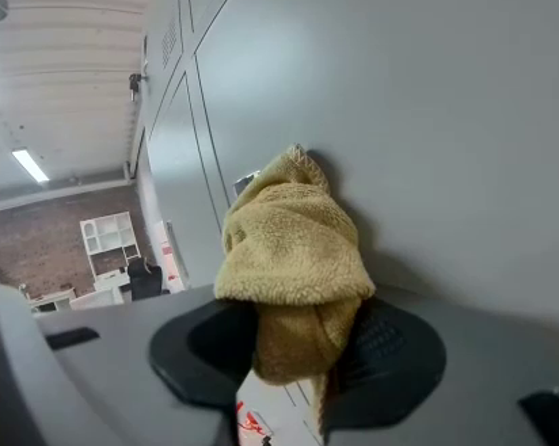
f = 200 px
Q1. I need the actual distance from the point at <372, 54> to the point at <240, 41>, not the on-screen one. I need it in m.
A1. 0.102 m.

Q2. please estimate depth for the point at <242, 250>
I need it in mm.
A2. 80 mm.

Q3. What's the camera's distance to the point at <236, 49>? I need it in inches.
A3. 4.5 in.

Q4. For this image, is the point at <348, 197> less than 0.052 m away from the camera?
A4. No.

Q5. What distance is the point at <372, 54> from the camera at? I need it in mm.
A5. 58 mm.

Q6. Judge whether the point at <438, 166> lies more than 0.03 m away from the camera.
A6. Yes.

